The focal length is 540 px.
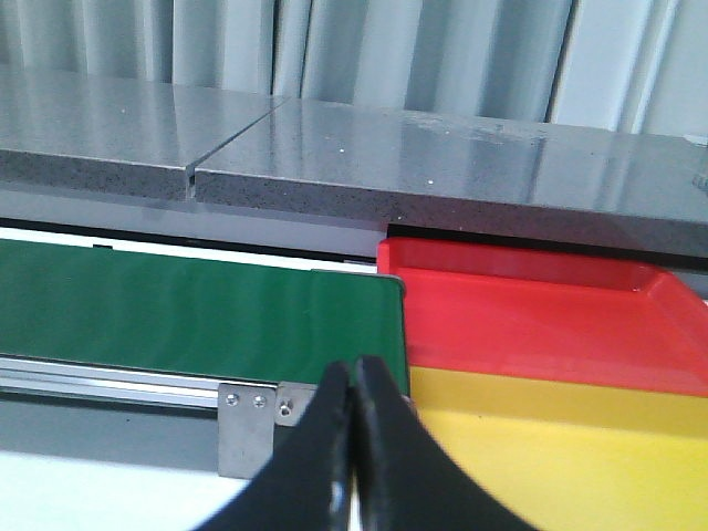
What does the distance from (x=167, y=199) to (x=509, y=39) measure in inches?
34.49

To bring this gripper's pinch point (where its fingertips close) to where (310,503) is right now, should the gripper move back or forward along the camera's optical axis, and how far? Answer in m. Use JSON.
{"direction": "back", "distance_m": 0.051}

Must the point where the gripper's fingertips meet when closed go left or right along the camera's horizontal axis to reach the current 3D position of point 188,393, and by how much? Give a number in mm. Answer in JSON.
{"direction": "left", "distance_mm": 95}

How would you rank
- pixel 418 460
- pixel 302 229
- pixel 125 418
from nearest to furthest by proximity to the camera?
1. pixel 418 460
2. pixel 125 418
3. pixel 302 229

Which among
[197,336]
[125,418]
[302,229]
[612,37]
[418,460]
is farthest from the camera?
[612,37]

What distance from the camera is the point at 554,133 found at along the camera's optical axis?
1.027 meters

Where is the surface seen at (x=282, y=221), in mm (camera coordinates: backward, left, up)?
(-620, 78, 35)

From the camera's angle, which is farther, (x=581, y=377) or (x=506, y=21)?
(x=506, y=21)

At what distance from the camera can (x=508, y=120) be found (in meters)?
1.140

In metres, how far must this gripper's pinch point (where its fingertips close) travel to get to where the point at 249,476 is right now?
0.248

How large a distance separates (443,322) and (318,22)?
0.855 metres

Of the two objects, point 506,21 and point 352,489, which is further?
point 506,21

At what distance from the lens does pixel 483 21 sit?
45.77 inches

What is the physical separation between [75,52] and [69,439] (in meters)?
1.154

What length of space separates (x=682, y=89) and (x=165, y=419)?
1.186 metres

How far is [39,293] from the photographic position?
37.6 centimetres

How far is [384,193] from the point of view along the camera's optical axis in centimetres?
58.3

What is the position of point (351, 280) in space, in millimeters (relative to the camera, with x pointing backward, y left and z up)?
(-436, 0, -22)

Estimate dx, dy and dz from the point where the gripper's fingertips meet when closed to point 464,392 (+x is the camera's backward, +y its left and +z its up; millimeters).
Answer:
(-284, -80, -70)

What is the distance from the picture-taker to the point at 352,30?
3.935 feet

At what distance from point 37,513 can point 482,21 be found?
1.161 metres

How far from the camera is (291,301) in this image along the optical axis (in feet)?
1.309

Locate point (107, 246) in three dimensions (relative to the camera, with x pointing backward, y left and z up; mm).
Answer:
(-613, 272, 7)

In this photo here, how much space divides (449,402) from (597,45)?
97.9 centimetres

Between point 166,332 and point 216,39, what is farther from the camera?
point 216,39

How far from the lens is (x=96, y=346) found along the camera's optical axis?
1.072 ft

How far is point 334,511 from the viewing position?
0.210 feet
